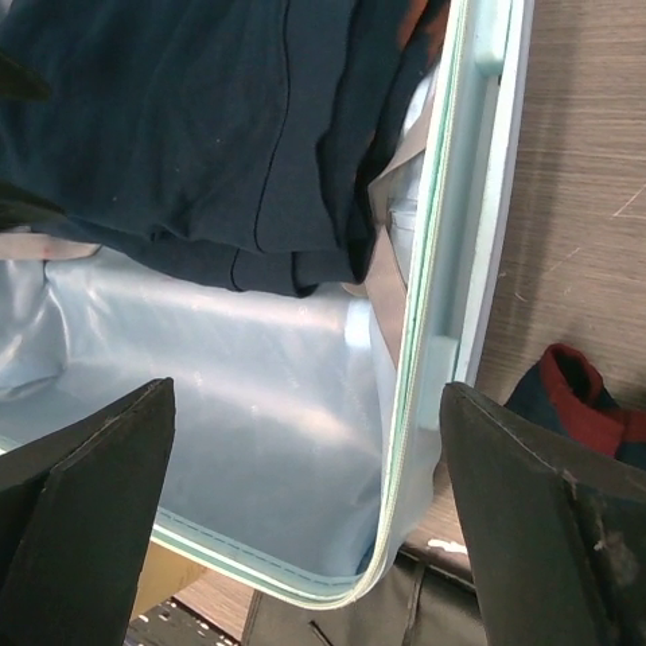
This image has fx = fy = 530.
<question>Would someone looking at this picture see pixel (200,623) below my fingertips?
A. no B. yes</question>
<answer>B</answer>
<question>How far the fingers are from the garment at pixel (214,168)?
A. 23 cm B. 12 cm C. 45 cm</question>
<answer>A</answer>
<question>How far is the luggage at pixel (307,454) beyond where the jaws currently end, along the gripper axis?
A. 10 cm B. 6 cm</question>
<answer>A</answer>
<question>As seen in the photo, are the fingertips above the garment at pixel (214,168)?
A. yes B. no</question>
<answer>B</answer>
